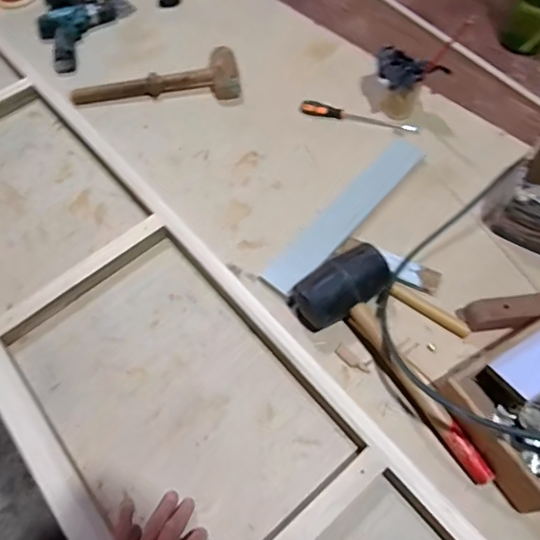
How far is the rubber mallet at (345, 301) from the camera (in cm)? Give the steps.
Opposite edges: (323, 261), (489, 483)
Physical size: about 38.8 cm
Apparent size = sqrt((489 - 323)^2 + (483 - 261)^2) = 277 px
Focal length: about 490 px
Depth = focal length * physical size / apparent size = 490 * 38.8 / 277 = 68.6 cm
